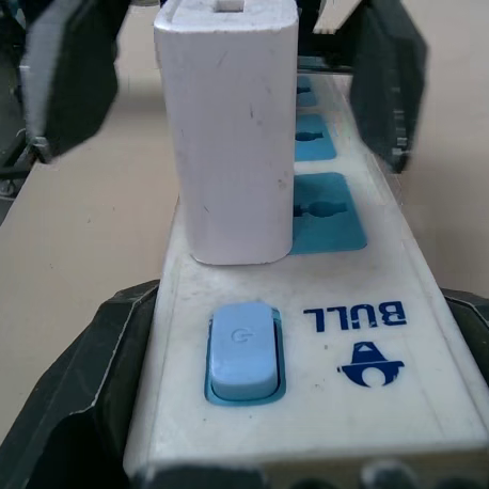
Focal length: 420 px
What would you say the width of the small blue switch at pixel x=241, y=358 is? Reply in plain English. Close to 1.1 centimetres.
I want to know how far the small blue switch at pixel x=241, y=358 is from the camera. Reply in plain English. 6.8 centimetres or so.
